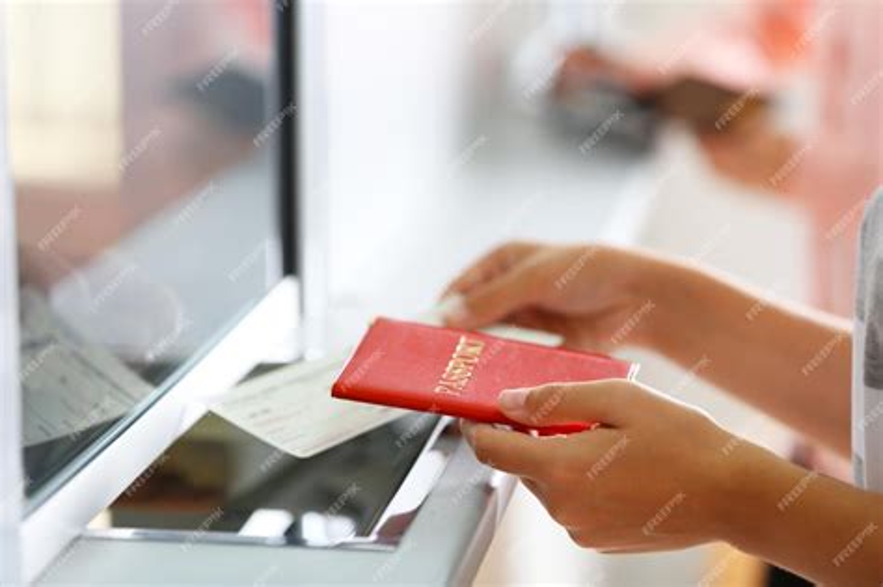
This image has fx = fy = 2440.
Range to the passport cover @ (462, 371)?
108.3 cm.
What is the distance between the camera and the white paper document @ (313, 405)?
113.6 cm.
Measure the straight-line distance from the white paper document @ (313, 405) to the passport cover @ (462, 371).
8.9 cm.
